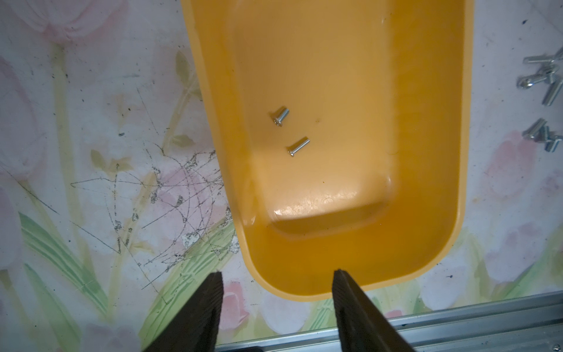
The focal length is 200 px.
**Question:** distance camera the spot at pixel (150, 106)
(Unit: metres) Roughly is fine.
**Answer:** 0.18 metres

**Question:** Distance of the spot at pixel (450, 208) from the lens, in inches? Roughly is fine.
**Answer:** 6 inches

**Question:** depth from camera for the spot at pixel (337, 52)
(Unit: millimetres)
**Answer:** 172 millimetres

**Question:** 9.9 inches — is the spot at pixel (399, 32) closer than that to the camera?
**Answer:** Yep

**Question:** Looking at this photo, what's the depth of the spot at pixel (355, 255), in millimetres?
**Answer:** 180 millimetres

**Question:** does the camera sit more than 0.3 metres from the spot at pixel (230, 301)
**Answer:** Nope

